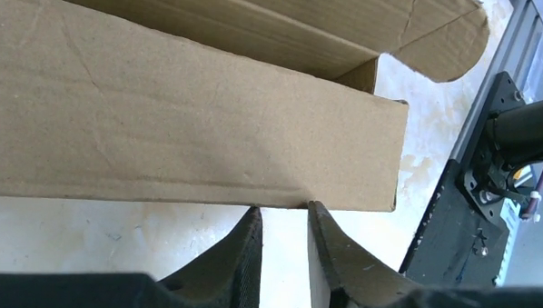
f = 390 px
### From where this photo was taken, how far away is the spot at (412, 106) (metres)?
roughly 0.358 metres

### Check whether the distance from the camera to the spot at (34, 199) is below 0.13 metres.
nope

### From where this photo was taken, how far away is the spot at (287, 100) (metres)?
roughly 0.138 metres

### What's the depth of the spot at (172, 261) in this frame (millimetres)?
roughly 205 millimetres

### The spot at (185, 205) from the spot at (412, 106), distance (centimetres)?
roughly 23.8 centimetres

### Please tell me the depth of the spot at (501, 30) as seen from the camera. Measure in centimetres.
roughly 51.3 centimetres

